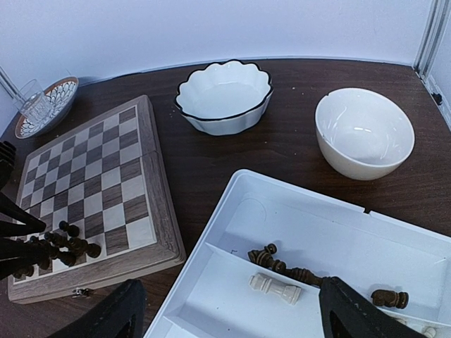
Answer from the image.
Lining the jaws up with the plain white bowl near 365,135 requires a translation of 17.0 cm to the right and 1.7 cm up.
The Euclidean distance from the gripper fingertips to the white tray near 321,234 is 16.5 cm.
The plain white bowl near 365,135 lies ahead of the gripper tips, along the gripper axis, by 19.9 cm.
